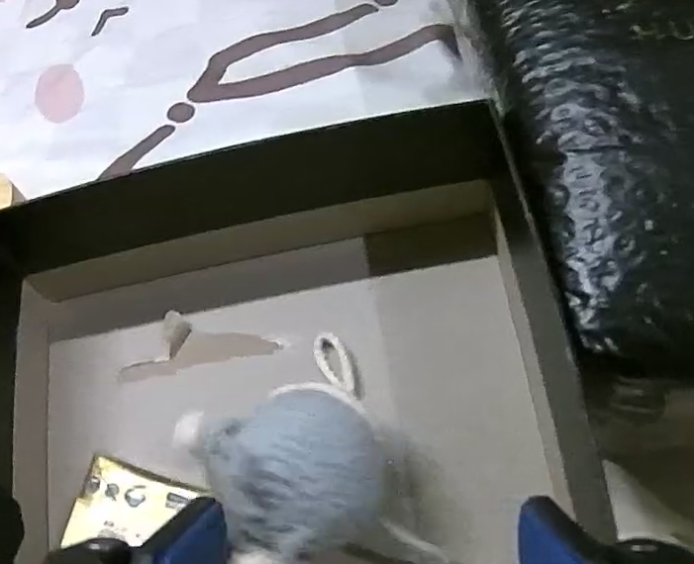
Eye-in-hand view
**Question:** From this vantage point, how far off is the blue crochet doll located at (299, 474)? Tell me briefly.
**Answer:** Depth: 20.0 cm.

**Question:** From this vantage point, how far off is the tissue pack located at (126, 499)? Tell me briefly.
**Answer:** Depth: 23.0 cm.

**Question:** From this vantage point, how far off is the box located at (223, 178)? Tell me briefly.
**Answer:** Depth: 24.9 cm.

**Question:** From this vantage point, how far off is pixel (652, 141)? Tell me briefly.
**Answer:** Depth: 19.9 cm.

